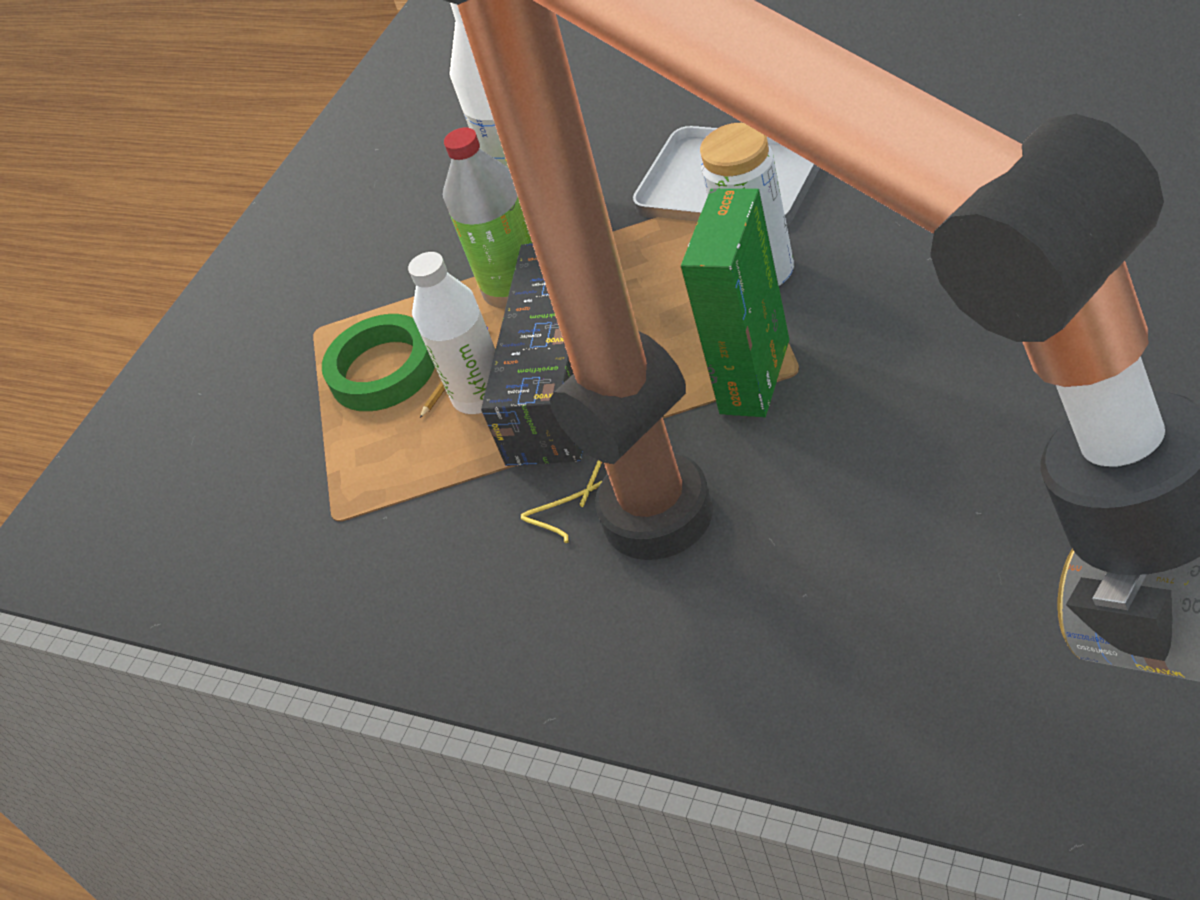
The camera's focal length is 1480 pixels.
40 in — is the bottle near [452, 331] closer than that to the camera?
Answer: Nope
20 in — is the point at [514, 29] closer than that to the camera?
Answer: Nope
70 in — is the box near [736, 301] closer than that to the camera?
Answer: Yep
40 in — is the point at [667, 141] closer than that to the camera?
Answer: Nope
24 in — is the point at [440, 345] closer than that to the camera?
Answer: Nope
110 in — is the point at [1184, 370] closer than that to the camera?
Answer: Yep
